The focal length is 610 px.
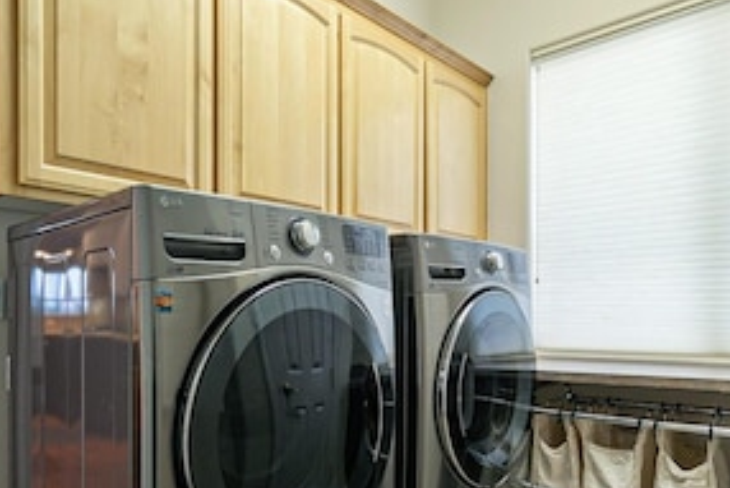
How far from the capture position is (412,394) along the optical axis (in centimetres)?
158

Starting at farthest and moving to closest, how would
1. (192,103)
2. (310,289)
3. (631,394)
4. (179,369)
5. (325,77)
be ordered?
(631,394) > (325,77) > (192,103) > (310,289) > (179,369)

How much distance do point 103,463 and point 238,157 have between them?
39.5 inches

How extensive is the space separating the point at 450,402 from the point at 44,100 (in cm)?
122

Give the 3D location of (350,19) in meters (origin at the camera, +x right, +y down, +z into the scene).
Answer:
(-0.08, -0.77, 2.30)

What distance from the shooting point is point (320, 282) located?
1.23 meters

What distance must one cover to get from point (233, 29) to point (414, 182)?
38.9 inches

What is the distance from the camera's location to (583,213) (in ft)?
9.21

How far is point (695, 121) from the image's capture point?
2619mm

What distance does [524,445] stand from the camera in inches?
78.9

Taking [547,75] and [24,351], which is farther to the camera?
[547,75]

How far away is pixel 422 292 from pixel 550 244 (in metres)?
1.44

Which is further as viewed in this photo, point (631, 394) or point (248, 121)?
point (631, 394)

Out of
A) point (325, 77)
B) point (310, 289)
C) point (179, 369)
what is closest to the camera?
point (179, 369)

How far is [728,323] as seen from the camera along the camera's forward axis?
96.5 inches

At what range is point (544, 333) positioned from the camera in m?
2.84

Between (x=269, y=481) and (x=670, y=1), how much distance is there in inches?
97.1

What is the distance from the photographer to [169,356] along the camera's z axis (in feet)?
3.15

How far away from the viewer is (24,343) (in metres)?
1.30

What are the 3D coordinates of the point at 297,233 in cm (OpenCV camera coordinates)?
(-14, -1, 120)

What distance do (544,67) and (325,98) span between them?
128cm

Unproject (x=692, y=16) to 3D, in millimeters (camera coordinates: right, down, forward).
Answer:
(1215, -833, 2672)

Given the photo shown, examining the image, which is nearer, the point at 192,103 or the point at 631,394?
the point at 192,103
